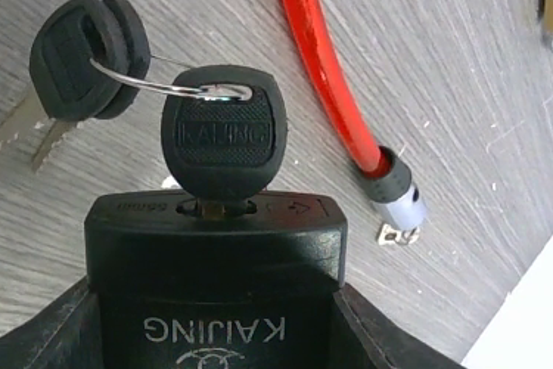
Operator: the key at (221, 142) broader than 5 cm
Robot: No.
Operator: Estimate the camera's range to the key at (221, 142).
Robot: 0.119 m.
